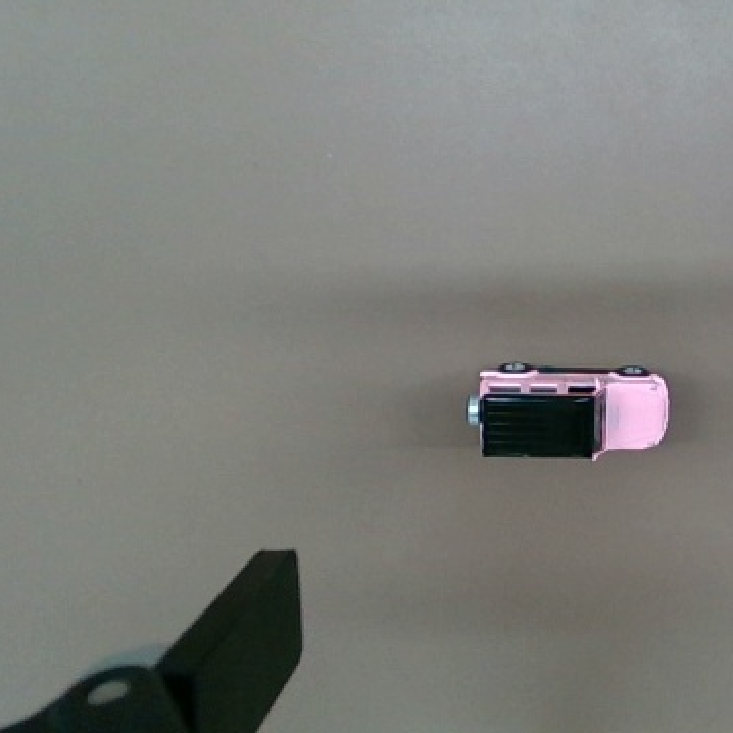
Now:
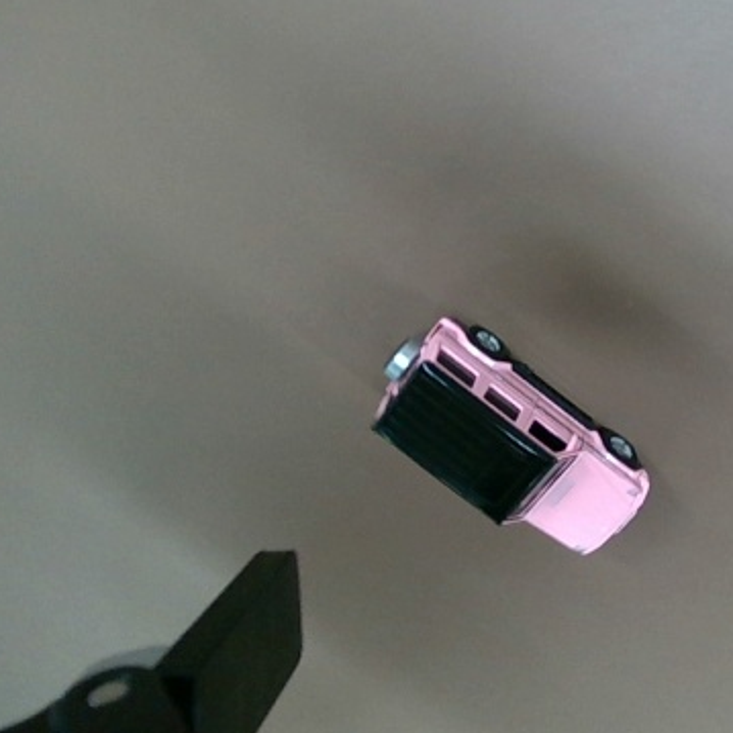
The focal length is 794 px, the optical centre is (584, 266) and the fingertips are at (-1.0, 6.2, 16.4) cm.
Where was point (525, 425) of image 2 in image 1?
[564, 390]
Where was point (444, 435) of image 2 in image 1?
[525, 428]
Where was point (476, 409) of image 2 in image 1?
[531, 401]
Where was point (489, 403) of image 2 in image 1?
[535, 393]
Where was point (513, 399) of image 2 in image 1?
[549, 383]
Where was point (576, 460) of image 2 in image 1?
[608, 391]
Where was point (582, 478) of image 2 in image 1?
[620, 399]
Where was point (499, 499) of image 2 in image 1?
[580, 443]
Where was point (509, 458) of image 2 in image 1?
[568, 415]
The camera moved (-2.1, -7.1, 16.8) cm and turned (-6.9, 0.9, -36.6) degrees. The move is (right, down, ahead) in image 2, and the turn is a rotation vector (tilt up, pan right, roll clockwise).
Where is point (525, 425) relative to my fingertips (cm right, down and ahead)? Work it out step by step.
In image 1: (564, 390)
Lens distortion: small
Without the rotation = (564, 390) rotated by (6.9, -0.9, 36.6) degrees = (513, 260)
Disparity in y = 260 - 425 = -165 px
Pixels from centre = 260 - 266 = -6 px
Depth = (focal length × move down - pixels from centre × move ahead) / disparity = (794 × (-7.1) - (-6) × 16.8) / (-165) = (-5637.4 - (-100.8)) / (-165) = -5536.6 / (-165) = 33.6 cm
Right of the camera = (x - centre x) × depth / focal length = (525 - 584) × 33.6 / 794 = -2.5 cm
Down from the camera = (y - centre y) × depth / focal length = (425 - 266) × 33.6 / 794 = 6.7 cm
From the fingertips = (right, down, depth) - fingertips = (-2.5, 6.7, 33.6) - (-1.0, 6.2, 16.4) = (-1.5, 0.5, 17.2) cm
Between the fingers? no
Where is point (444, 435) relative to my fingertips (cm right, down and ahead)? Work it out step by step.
In image 1: (525, 428)
Lens distortion: small
Without the rotation = (525, 428) rotated by (6.9, -0.9, 36.6) degrees = (459, 267)
Disparity in y = 267 - 435 = -168 px
Pixels from centre = 267 - 266 = 1 px
Depth = (focal length × move down - pixels from centre × move ahead) / disparity = (794 × (-7.1) - 1 × 16.8) / (-168) = (-5637.4 - 16.8) / (-168) = -5654.2 / (-168) = 33.7 cm
Right of the camera = (x - centre x) × depth / focal length = (444 - 584) × 33.7 / 794 = -5.9 cm
Down from the camera = (y - centre y) × depth / focal length = (435 - 266) × 33.7 / 794 = 7.2 cm
From the fingertips = (right, down, depth) - fingertips = (-5.9, 7.2, 33.7) - (-1.0, 6.2, 16.4) = (-4.9, 1.0, 17.3) cm
Between the fingers? no
